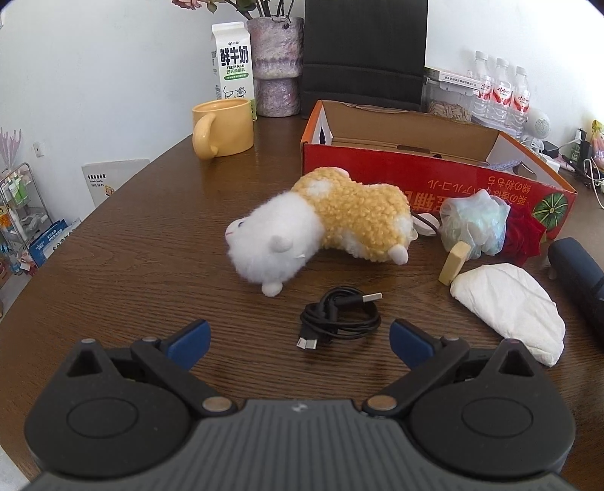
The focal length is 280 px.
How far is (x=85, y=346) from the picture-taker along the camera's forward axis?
0.233ft

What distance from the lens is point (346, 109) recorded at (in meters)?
0.40

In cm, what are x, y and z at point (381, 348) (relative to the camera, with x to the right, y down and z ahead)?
(5.0, 6.0, 16.3)

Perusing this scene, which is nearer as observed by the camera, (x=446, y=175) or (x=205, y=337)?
(x=205, y=337)

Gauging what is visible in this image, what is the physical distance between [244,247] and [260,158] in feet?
0.82

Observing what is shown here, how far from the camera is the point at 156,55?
59.4 centimetres

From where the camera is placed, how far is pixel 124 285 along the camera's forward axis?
20.2 centimetres

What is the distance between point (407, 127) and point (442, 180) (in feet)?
0.74

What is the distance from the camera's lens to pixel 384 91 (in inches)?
19.63

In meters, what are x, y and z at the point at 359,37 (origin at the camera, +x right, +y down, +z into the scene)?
(0.120, -0.431, 0.436)

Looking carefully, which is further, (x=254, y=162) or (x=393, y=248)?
(x=254, y=162)

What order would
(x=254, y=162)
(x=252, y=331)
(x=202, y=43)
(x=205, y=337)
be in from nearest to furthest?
1. (x=205, y=337)
2. (x=252, y=331)
3. (x=254, y=162)
4. (x=202, y=43)

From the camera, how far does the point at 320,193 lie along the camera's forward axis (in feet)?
0.65

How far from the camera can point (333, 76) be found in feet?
1.65

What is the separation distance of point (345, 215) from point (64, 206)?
156.1 cm

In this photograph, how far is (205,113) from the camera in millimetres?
350

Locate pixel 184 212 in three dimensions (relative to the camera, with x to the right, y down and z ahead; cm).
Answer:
(-12.5, -4.3, 28.3)

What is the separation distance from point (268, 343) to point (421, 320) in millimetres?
104

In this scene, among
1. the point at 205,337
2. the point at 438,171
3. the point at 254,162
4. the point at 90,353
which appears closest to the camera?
the point at 90,353

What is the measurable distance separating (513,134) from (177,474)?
72.1 cm

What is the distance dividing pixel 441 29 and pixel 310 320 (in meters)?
0.71

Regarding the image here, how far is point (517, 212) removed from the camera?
19.4 cm

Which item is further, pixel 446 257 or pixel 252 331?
pixel 446 257
